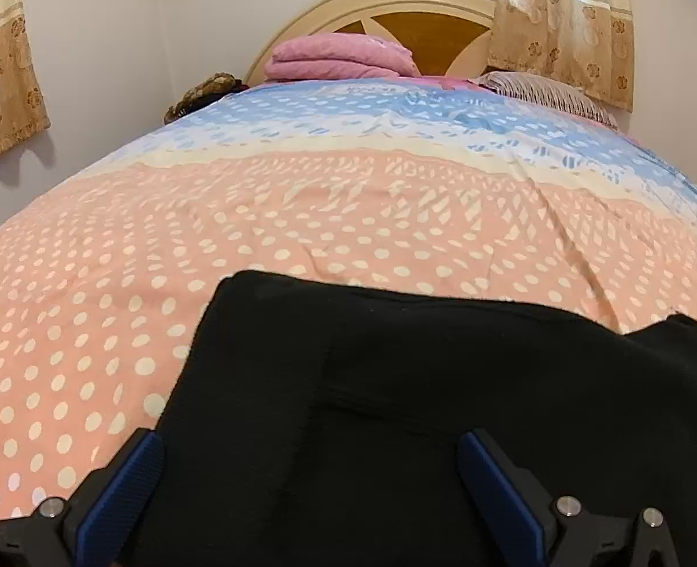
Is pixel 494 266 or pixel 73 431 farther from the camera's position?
pixel 494 266

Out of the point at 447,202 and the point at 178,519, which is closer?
the point at 178,519

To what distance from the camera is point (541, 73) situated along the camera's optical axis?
1.328 meters

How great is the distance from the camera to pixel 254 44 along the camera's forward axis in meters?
1.558

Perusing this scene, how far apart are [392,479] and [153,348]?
4.77 inches

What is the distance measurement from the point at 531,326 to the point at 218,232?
0.202 m

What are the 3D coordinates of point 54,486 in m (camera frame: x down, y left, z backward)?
(0.080, 0.119, -0.089)

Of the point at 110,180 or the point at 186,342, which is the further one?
the point at 110,180

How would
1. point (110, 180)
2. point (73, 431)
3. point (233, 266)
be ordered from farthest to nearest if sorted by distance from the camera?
point (110, 180)
point (233, 266)
point (73, 431)

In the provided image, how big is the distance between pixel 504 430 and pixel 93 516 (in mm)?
119

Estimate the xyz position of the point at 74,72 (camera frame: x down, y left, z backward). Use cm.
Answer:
(-101.0, 114.8, -100.7)

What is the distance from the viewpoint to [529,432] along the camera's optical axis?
0.324ft

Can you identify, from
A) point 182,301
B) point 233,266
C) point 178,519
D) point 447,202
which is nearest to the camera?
point 178,519

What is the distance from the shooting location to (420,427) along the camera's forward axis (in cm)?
10.3

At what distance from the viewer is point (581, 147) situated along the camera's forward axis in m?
0.551

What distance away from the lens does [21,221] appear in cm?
32.0

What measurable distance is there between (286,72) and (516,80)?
0.980 metres

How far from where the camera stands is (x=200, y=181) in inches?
13.01

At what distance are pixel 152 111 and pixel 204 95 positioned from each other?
1.510 feet

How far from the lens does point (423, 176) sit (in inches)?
12.70

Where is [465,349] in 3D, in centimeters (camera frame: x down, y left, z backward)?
(2.2, -4.1, -11.6)

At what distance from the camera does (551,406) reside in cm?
10.3

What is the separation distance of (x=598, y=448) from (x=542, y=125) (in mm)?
798
